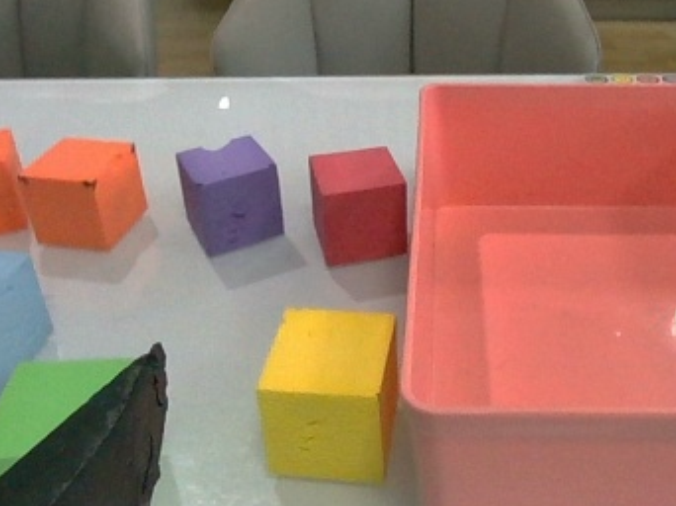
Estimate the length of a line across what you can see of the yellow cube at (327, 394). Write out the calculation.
True size: about 8.4 cm
Endpoints: (322, 477), (332, 312)
Size in pixels = sqrt((332 - 322)^2 + (477 - 312)^2) = 165 px
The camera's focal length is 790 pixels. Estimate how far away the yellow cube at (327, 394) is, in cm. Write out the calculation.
Distance from the camera = focal length * true size / size in pixels = 790 * 8.4 / 165 = 40.2 cm
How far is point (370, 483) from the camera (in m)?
0.401
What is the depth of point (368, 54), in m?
1.085
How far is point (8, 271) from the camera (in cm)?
45.9
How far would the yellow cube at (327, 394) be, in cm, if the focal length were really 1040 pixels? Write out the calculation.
Distance from the camera = focal length * true size / size in pixels = 1040 * 8.4 / 165 = 52.9 cm
